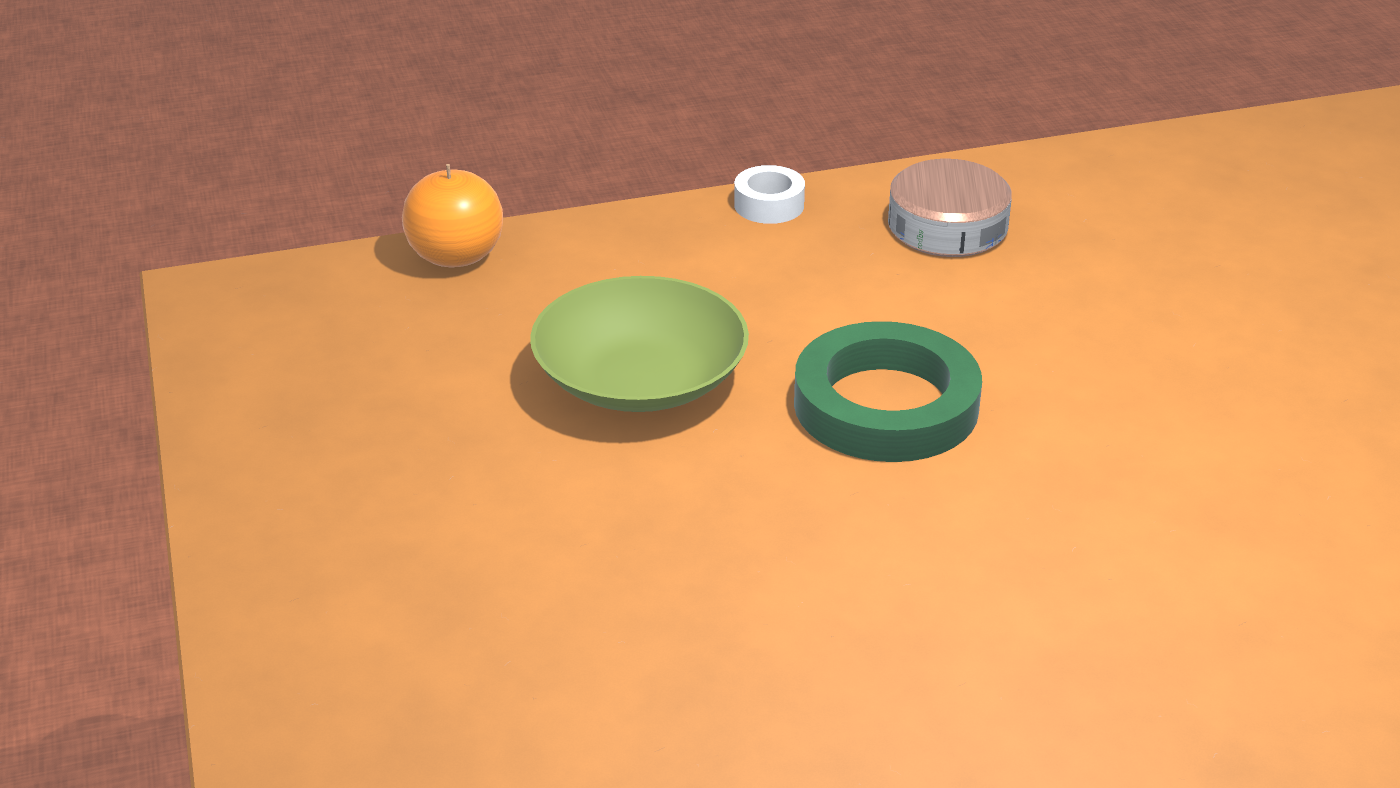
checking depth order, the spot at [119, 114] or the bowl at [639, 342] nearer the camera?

The bowl at [639, 342].

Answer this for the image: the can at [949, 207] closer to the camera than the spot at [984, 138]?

Yes.

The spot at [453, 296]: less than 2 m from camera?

Yes.

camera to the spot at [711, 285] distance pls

1.29 m.

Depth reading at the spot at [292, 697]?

0.98 m.

